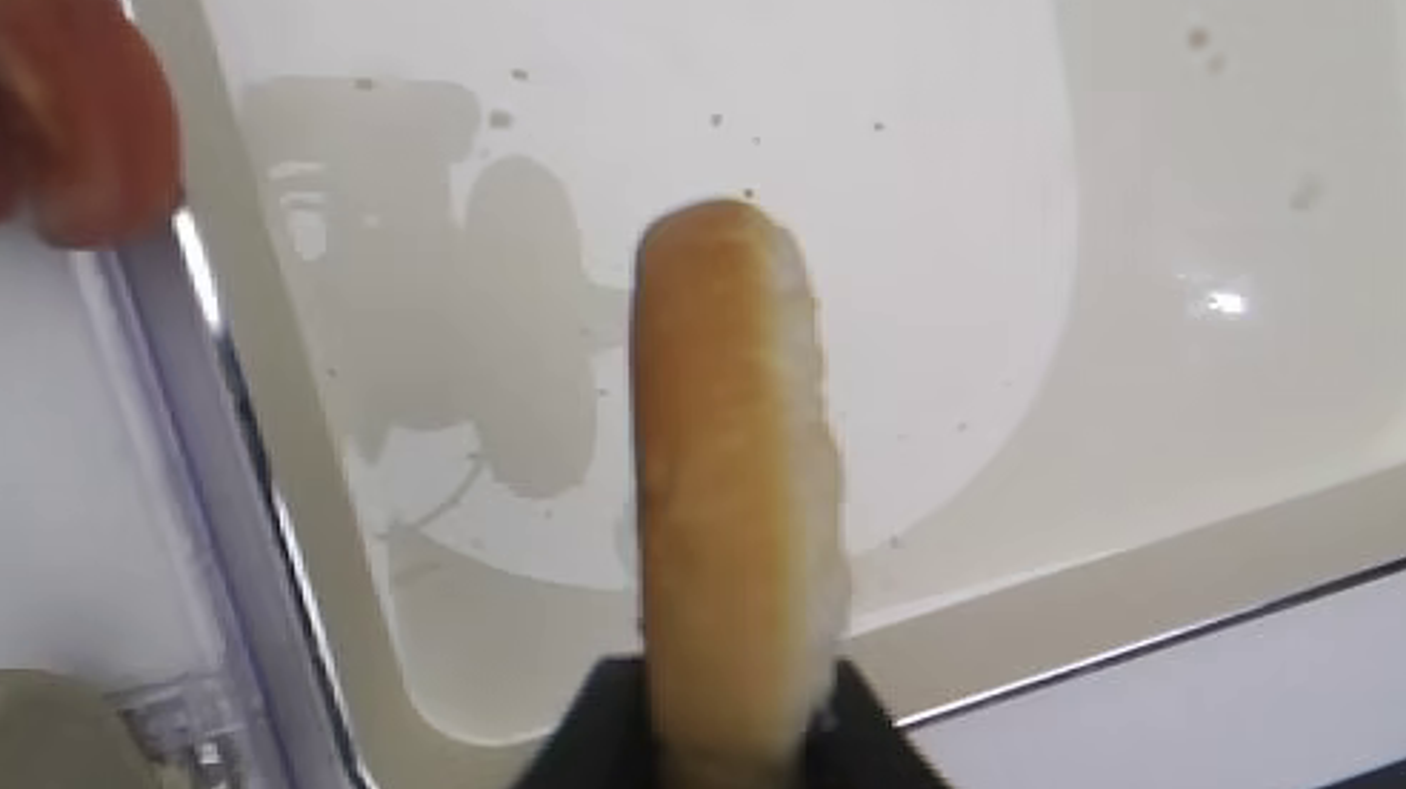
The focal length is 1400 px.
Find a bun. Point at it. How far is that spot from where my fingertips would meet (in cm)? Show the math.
Where the fingertips would meet: at (730, 760), depth ≈ 12.1 cm
Bun: at (735, 447), depth ≈ 9.8 cm
Forward = object depth - fingertip depth = 9.8 - 12.1 = -2.3 cm
Right of the fingertips ≈ 0.0 cm
Down from the fingertips ≈ -2.7 cm
Distance = sqrt(forward^2 + right^2 + down^2) = sqrt((-2.3)^2 + 0.0^2 + (-2.7)^2) = 3.5 cm
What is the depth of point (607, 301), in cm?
25.7
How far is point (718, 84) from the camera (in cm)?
25.4
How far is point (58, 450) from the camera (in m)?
0.243
